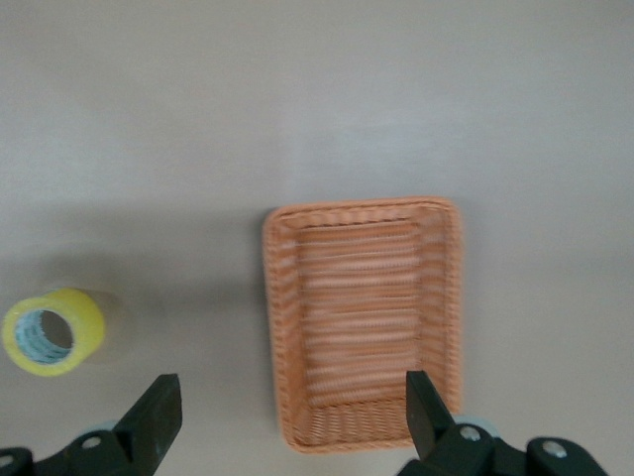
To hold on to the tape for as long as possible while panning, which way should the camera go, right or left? left
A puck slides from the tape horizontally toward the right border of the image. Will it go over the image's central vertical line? yes
